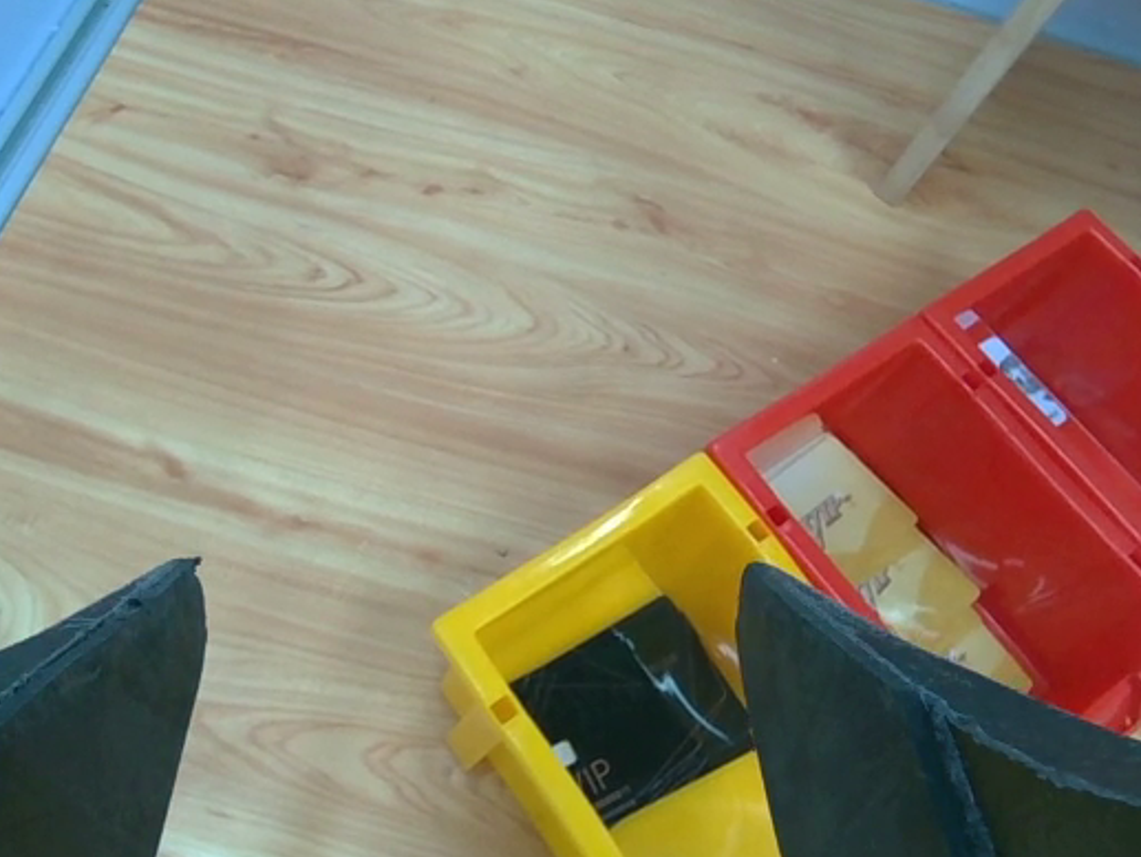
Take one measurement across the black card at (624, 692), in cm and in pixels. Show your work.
Actual span ≈ 6.5 cm
Opposite edges: (592, 637), (679, 788)
Apparent span = √((679 - 592)² + (788 - 637)²) = 174 px
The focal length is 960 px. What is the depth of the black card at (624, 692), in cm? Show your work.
Depth = focal length · actual span / apparent span = 960 · 6.5 / 174 = 35.9 cm
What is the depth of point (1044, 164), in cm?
55.3
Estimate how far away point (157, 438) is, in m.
0.394
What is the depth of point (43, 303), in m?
0.412
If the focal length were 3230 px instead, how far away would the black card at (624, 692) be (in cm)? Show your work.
Depth = focal length · actual span / apparent span = 3230 · 6.5 / 174 = 120.7 cm
